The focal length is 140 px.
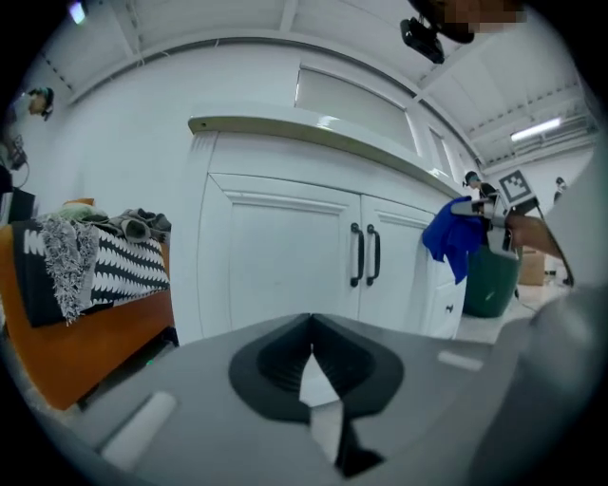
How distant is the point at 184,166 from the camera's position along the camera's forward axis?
18.5cm

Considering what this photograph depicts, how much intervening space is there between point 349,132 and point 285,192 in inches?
6.88

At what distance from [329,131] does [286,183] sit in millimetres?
128

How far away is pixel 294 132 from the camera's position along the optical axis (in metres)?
0.225

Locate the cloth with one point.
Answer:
(453,238)

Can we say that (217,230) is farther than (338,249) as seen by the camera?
No

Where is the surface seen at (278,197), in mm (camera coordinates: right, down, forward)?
(-47, -74, 231)

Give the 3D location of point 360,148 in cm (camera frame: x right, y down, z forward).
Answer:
(11.2, -19.6, 25.8)

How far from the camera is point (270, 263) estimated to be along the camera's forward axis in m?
0.225

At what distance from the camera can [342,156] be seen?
0.268 metres

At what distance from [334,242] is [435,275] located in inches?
14.41

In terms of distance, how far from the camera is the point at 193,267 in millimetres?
187

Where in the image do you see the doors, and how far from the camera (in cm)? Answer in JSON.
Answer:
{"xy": [286, 257], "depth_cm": 23.3}

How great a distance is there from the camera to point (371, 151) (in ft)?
0.861

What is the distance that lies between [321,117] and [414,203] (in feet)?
1.019

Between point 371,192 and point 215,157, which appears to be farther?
point 371,192

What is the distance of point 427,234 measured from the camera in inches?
11.87

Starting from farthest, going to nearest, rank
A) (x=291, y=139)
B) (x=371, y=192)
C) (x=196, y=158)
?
1. (x=371, y=192)
2. (x=291, y=139)
3. (x=196, y=158)

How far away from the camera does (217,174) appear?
0.661 ft
